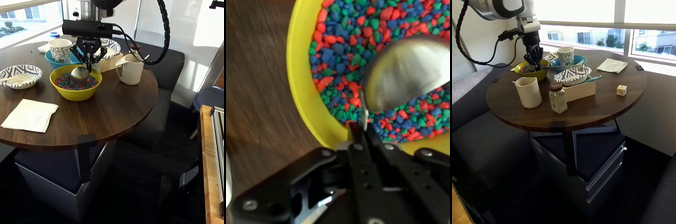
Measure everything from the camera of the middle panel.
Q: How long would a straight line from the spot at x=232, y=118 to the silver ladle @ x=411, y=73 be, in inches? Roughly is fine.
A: about 7 in
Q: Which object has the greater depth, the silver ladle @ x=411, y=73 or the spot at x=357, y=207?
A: the silver ladle @ x=411, y=73
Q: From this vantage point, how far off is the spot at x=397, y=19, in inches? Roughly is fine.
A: about 7 in
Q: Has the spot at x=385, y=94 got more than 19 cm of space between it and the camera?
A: no
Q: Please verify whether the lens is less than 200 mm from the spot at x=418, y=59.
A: yes
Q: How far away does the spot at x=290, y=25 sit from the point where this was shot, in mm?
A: about 135 mm
